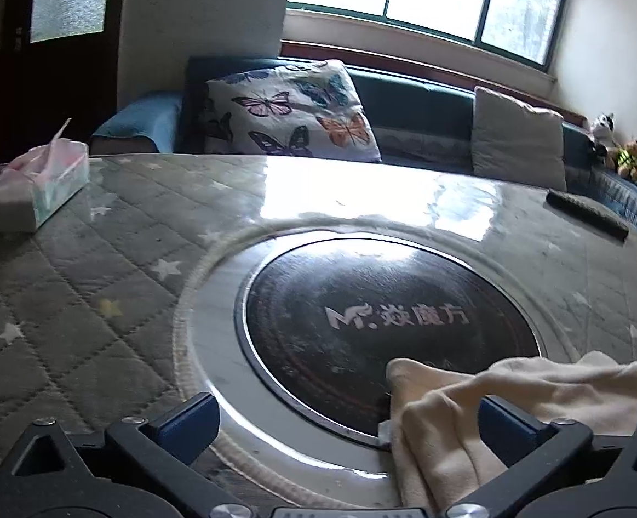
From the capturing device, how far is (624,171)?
1.834 m

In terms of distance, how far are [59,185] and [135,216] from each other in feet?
0.307

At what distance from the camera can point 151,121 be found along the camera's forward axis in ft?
3.895

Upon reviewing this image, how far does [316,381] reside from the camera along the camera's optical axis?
23.2 cm

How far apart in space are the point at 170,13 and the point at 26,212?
1696mm

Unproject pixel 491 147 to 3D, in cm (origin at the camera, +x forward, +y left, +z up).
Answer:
(185.9, -85.1, 57.7)

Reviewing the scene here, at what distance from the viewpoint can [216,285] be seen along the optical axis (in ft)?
0.978

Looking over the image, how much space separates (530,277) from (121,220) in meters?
0.405

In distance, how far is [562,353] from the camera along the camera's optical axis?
275mm

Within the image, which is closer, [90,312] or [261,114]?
[90,312]

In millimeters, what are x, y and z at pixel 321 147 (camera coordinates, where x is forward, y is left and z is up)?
(1475, -6, 413)

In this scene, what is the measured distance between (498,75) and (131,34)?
234.0cm

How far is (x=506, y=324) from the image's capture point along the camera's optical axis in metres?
0.304

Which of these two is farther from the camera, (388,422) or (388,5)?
(388,5)

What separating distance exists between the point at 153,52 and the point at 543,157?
199.6 cm

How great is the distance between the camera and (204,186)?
0.445 metres

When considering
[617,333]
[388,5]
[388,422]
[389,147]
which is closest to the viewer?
[388,422]

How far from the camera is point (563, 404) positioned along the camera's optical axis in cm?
20.4

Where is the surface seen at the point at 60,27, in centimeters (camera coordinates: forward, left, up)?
(168.1, 147.5, 134.4)

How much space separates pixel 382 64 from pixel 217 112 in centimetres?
116.0

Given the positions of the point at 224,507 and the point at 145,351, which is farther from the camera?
the point at 145,351

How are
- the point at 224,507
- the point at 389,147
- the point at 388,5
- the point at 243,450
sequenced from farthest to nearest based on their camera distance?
the point at 388,5, the point at 389,147, the point at 243,450, the point at 224,507

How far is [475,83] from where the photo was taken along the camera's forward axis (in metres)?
2.304
